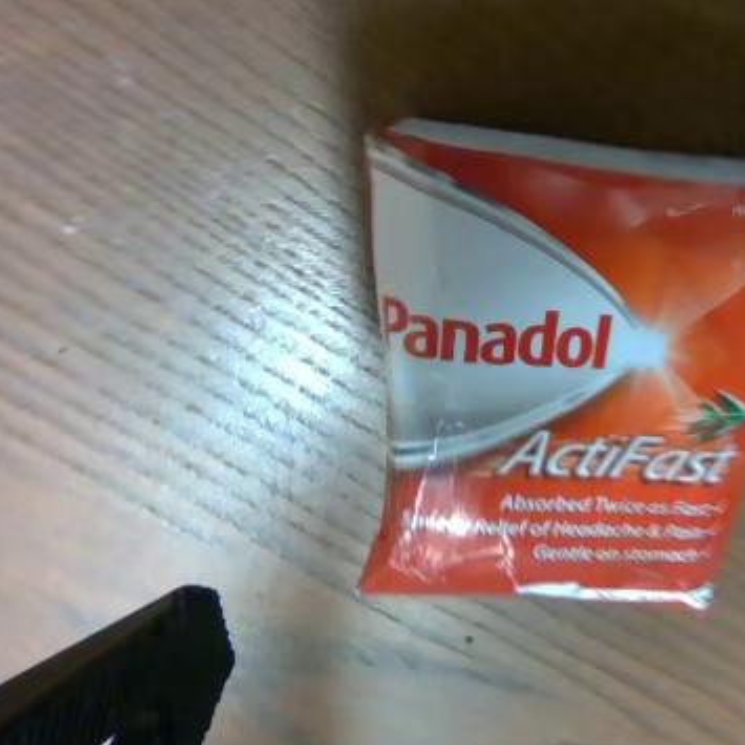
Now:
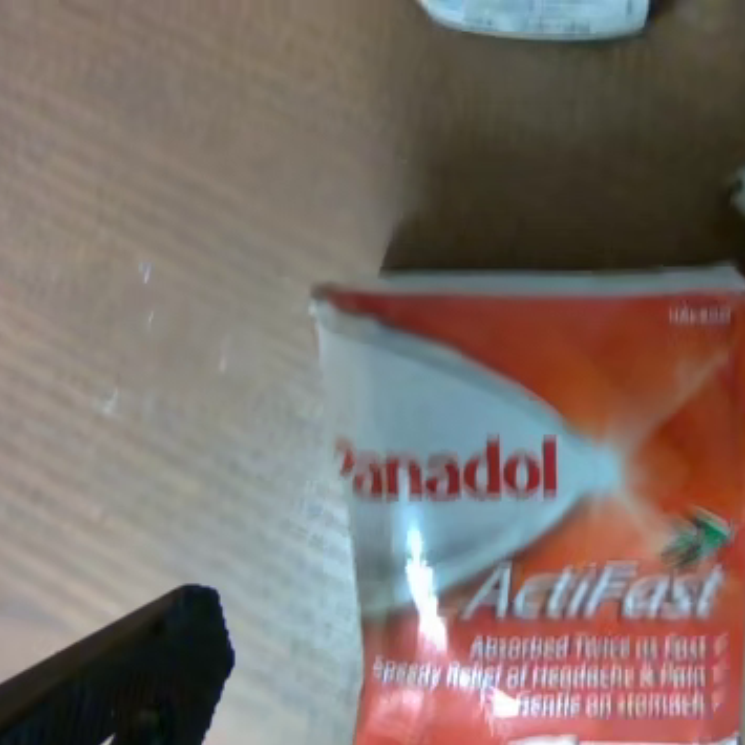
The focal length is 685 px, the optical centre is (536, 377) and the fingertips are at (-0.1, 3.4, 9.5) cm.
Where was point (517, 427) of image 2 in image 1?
[579, 302]
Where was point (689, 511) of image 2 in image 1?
[718, 394]
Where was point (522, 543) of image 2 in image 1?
[564, 411]
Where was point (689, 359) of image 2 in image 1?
out of view
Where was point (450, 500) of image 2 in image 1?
[503, 366]
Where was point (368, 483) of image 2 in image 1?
[422, 342]
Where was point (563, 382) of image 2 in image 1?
[624, 263]
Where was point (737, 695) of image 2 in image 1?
[722, 549]
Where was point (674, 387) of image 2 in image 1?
[727, 279]
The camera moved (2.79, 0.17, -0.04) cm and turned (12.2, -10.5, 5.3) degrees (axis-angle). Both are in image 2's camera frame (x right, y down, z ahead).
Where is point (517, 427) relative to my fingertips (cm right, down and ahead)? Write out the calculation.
Same point in image 1: (579, 302)
Lens distortion: small
Without the rotation = (579, 302) rotated by (-12.2, 10.5, -5.3) degrees = (708, 439)
Parallax in x = 708 − 517 = 191 px
Pixels from centre = 708 − 536 = 172 px
Depth = (focal length × move right − pixels from centre × move ahead) / parallax = (685 × 2.79 − 172 × (-0.04)) / 191 = (1911.15 − (-6.88)) / 191 = 1918.03 / 191 = 10.0 cm
Right of the camera = (x − centre x) × depth / focal length = (517 − 536) × 10.0 / 685 = -0.3 cm
Down from the camera = (y − centre y) × depth / focal length = (427 − 377) × 10.0 / 685 = 0.7 cm
Offset = (right, down, depth) − fingertips = (-0.3, 0.7, 10.0) − (-0.1, 3.4, 9.5) = (-0.2, -2.7, 0.5) cm
Would closing now pinch that exact spot? no
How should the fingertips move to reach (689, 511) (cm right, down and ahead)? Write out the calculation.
Same point in image 1: (718, 394)
Lens distortion: small
Without the rotation = (718, 394) rotated by (-12.2, 10.5, -5.3) degrees = (876, 525)
Parallax in x = 876 − 689 = 187 px
Pixels from centre = 876 − 536 = 340 px
Depth = (focal length × move right − pixels from centre × move ahead) / parallax = (685 × 2.79 − 340 × (-0.04)) / 187 = (1911.15 − (-13.6)) / 187 = 1924.75 / 187 = 10.3 cm
Right of the camera = (x − centre x) × depth / focal length = (689 − 536) × 10.3 / 685 = 2.3 cm
Down from the camera = (y − centre y) × depth / focal length = (511 − 377) × 10.3 / 685 = 2.0 cm
Offset = (right, down, depth) − fingertips = (2.3, 2.0, 10.3) − (-0.1, 3.4, 9.5) = (2.4, -1.4, 0.8) cm
Would closing now pinch that exact spot? maybe
